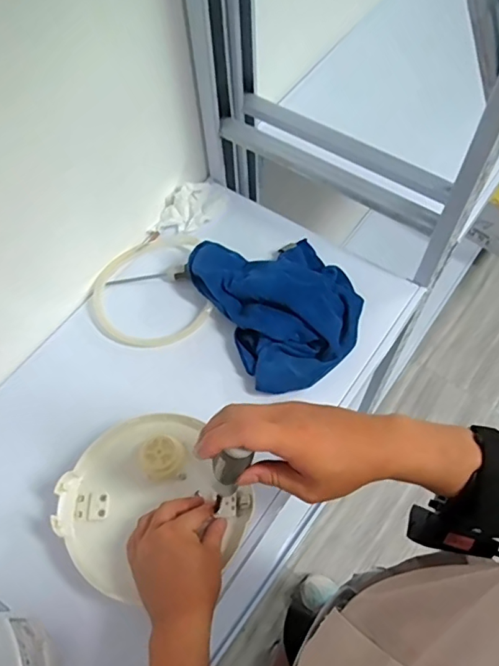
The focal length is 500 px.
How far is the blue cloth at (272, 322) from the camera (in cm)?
68.4
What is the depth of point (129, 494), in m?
0.54
